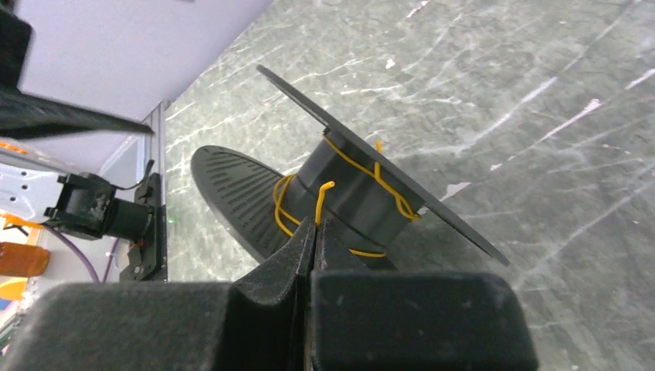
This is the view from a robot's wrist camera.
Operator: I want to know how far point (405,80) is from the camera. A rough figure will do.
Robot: Point (405,80) appears at a camera distance of 37 centimeters.
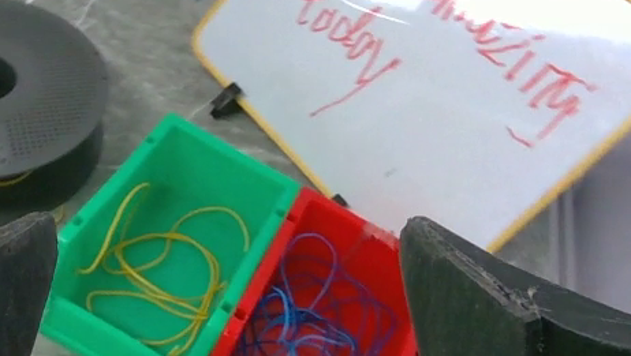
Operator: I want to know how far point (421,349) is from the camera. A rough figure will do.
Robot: Point (421,349) appears at a camera distance of 14 centimeters.
